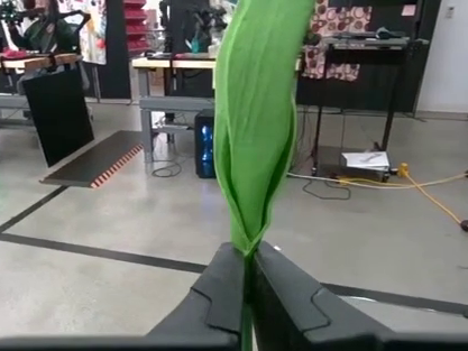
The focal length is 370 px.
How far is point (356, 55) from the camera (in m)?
2.504
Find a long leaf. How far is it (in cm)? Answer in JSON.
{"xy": [254, 112], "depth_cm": 8.9}
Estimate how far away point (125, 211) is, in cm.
232.8
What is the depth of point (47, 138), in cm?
303.1
